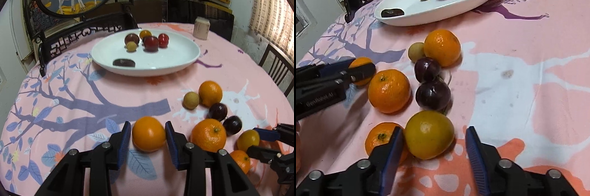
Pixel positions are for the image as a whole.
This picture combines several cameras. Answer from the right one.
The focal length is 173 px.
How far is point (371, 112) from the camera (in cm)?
18.1
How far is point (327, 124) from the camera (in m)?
0.20
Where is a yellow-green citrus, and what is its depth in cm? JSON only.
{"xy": [429, 138], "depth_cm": 11.1}
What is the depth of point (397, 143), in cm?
10.6
